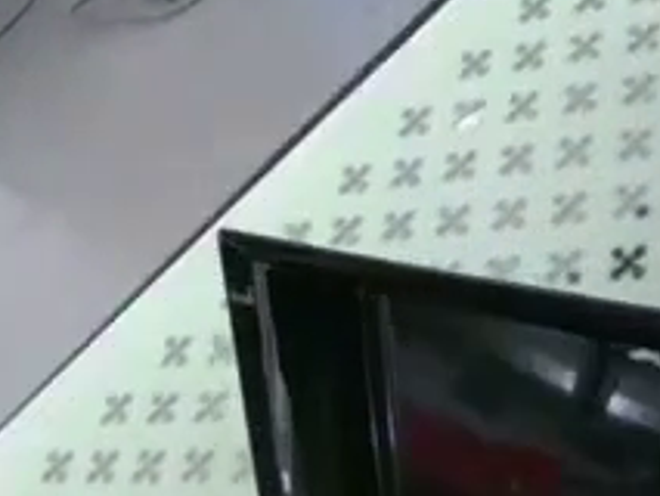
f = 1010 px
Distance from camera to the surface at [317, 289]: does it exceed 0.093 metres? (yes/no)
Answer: yes
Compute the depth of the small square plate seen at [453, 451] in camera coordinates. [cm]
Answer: approximately 11.8 centimetres
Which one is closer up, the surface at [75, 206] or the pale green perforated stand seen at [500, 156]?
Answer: the pale green perforated stand seen at [500, 156]
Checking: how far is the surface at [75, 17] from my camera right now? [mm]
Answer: approximately 2298 millimetres
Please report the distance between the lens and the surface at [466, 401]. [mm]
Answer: approximately 115 millimetres
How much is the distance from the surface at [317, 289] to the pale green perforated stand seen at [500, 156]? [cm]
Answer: approximately 7.3 centimetres
